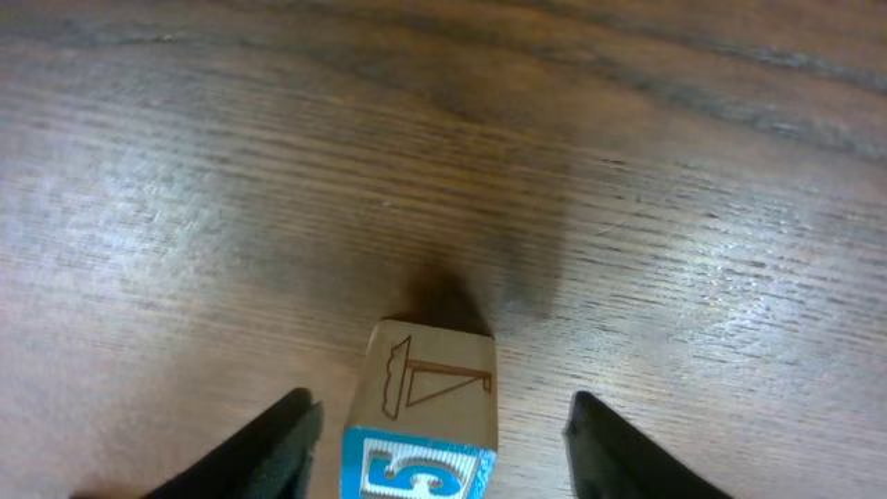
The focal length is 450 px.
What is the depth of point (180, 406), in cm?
13.8
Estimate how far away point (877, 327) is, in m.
0.099
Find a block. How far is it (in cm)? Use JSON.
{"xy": [420, 442], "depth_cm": 8.5}
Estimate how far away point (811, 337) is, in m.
0.103
